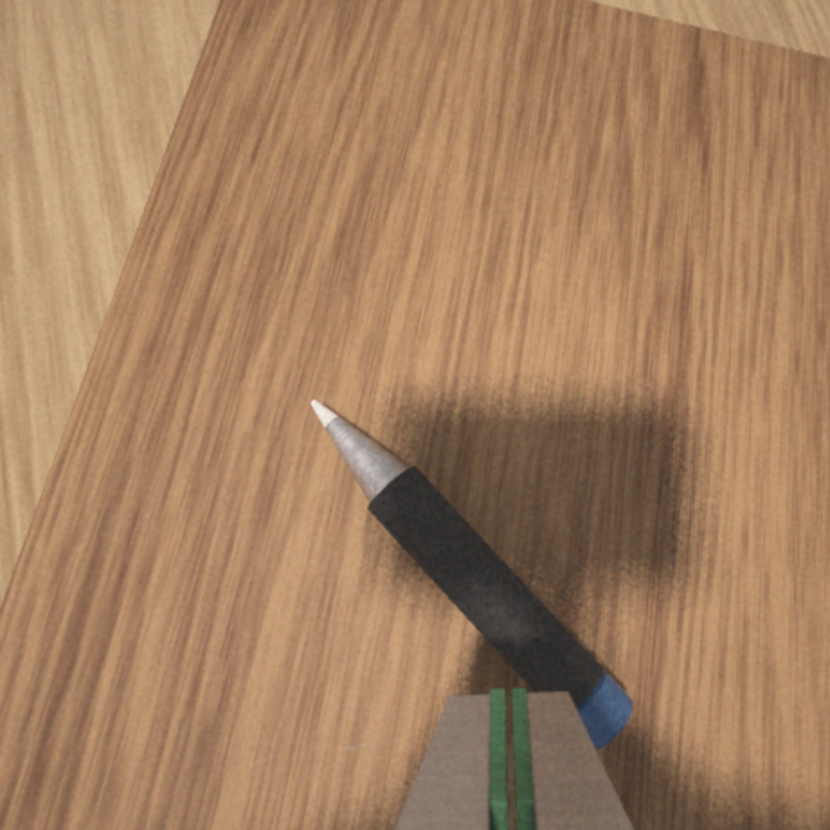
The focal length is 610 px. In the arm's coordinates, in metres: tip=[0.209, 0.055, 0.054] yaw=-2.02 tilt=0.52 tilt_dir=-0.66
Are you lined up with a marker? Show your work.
Marker: at (479, 582)
Spot straight below the gripper: (484, 680)
Gap right in the picture ≈ -0.001 m
Gap up in the picture ≈ 0.021 m
Picture right, in the arm's axes = (cos(yaw), sin(yaw)) = (cos(-2.02), sin(-2.02)) = (-0.434, -0.901)
Picture up, in the arm's axes = (-sin(yaw), cos(yaw)) = (0.901, -0.434)
Move = gap right · picture right + gap up · picture up = -0.001 · (-0.434, -0.901) + 0.021 · (0.901, -0.434) = (0.019, -0.008) m
New position = tip + move = (0.209, 0.055) + (0.019, -0.008) = (0.228, 0.047) m
Distance to move = √(0.019² + (-0.008)²) = 0.021 m
Lined up (within 0.02 m)? 0.021 ≥ 0.02, so no
